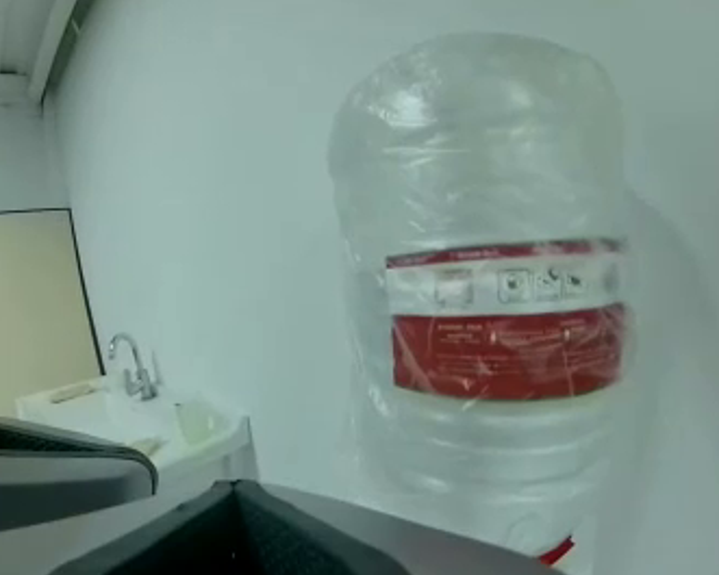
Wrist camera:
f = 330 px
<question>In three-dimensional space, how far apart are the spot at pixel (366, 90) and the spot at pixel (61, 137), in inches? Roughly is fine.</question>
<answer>84</answer>
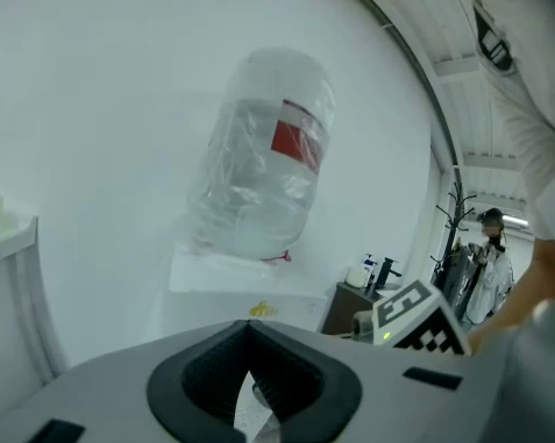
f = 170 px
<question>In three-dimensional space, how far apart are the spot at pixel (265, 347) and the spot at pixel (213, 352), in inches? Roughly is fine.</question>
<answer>1</answer>
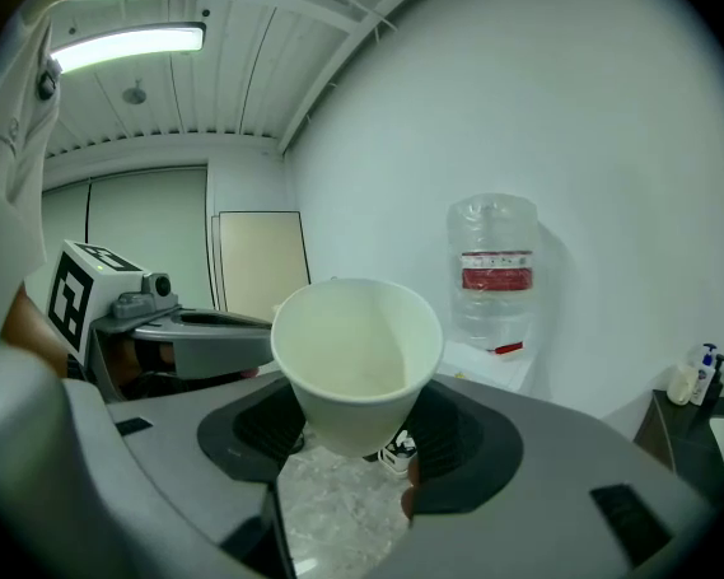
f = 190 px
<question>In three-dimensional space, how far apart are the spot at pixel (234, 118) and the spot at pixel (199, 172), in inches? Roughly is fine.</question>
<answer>33</answer>
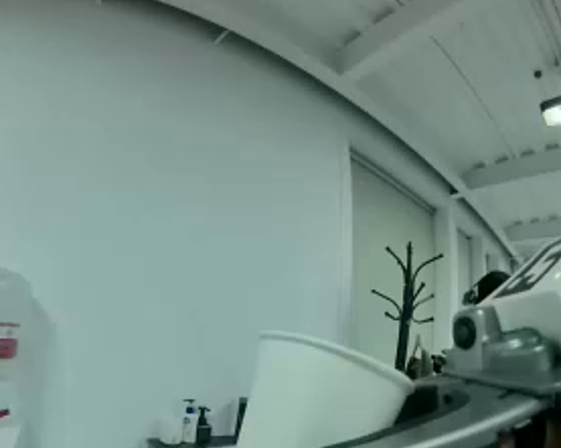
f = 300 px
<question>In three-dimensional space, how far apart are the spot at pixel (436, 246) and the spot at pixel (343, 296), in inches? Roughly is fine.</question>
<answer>62</answer>
